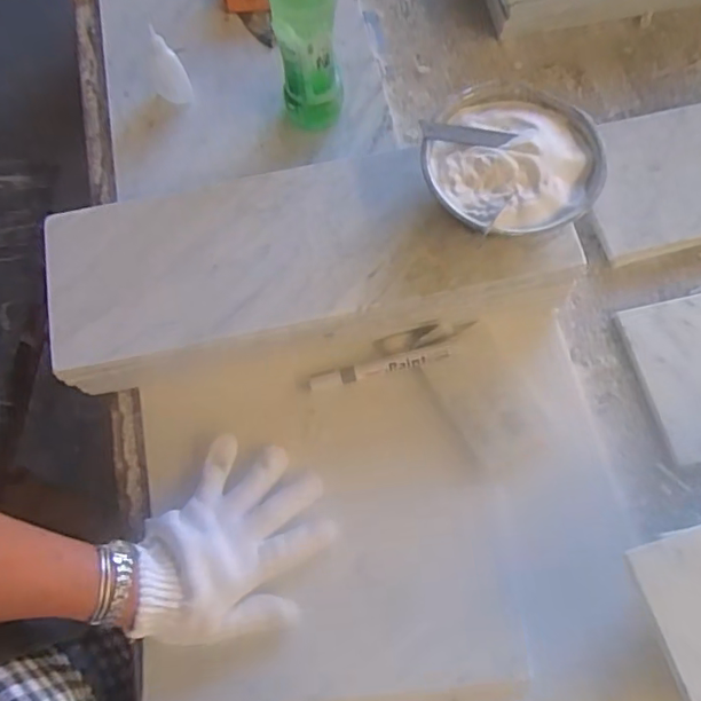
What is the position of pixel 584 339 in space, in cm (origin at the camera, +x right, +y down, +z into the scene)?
(22.2, -1.0, 62.2)

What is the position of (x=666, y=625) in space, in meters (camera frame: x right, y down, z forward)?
(0.216, 0.188, 0.448)

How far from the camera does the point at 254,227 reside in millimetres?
575

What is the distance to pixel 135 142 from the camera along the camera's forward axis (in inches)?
28.49

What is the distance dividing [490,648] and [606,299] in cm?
33.8

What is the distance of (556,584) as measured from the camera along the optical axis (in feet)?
1.721

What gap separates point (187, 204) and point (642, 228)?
0.440 meters

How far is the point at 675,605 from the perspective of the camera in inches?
17.78

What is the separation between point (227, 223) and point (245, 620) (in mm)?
329

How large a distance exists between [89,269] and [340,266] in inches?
8.45

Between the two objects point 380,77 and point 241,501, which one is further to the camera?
point 380,77

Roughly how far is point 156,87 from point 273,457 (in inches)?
17.59

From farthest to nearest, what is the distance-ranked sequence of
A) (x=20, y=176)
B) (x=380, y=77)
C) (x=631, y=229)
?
1. (x=20, y=176)
2. (x=380, y=77)
3. (x=631, y=229)

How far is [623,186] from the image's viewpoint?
2.174ft

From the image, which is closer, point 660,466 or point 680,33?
point 660,466

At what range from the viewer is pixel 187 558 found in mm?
500

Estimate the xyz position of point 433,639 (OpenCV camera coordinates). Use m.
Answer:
(0.066, 0.230, 0.521)

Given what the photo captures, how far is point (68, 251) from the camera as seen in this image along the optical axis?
1.854 feet

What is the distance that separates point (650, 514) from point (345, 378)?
11.28 inches

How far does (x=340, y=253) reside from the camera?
0.570 meters

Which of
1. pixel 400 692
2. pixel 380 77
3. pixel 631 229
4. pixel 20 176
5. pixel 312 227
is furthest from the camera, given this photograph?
pixel 20 176

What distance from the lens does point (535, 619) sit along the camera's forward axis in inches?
20.45

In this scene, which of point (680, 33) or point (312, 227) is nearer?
point (312, 227)
